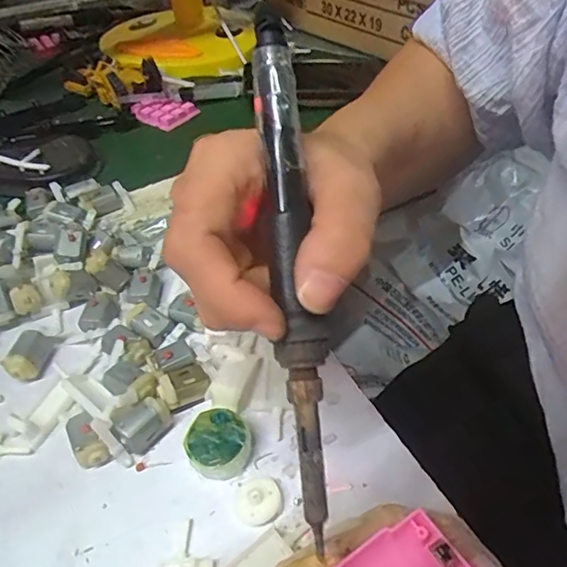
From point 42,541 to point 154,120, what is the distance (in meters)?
0.403

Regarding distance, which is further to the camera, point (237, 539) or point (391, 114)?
point (391, 114)

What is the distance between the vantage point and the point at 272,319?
172 mm

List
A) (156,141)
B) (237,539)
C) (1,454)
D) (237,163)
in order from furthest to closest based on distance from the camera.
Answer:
1. (156,141)
2. (1,454)
3. (237,539)
4. (237,163)

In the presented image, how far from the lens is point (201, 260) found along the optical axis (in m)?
0.168

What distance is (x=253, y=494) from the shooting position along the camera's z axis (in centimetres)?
25.8

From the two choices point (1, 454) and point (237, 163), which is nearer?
point (237, 163)

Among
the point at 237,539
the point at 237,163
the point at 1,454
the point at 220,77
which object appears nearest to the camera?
the point at 237,163

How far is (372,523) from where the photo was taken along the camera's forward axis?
0.217 metres

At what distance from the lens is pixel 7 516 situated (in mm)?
265

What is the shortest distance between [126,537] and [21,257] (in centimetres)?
20.9

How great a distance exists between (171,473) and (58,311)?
0.485ft

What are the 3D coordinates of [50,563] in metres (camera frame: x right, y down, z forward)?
(-0.109, 0.131, 0.248)

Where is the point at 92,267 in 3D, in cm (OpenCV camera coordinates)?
(-12.6, -1.1, 35.0)

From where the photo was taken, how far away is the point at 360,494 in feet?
0.855

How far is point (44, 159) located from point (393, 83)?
30.4 centimetres

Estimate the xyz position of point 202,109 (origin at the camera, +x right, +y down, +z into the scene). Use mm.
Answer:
(-84, -181, 555)

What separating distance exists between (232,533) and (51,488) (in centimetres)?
9.9

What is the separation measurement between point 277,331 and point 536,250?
0.156m

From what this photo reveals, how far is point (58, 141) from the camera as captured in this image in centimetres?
49.2

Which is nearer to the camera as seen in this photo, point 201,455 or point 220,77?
point 201,455

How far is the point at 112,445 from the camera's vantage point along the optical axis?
0.274 m

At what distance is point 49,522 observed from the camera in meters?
0.262
